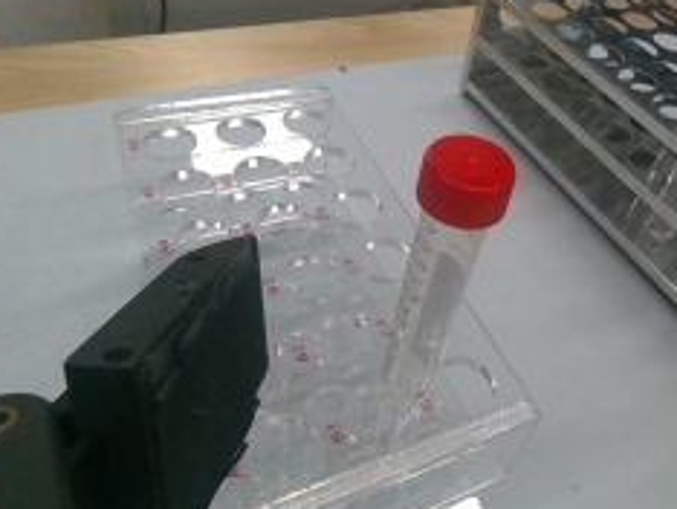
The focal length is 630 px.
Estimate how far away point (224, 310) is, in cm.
8.1
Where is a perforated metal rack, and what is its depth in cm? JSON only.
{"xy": [588, 56], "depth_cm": 30.3}
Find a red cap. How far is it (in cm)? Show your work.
Location: (467, 183)
Edges: (418, 182), (513, 182)
Size in the image = 513 - 418 = 95 px
True size ~ 2.1 cm
Distance from the camera = focal length * true size / size in the image = 630 * 2.1 / 95 = 13.9 cm
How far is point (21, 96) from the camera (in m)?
0.354
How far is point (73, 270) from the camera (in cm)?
25.3
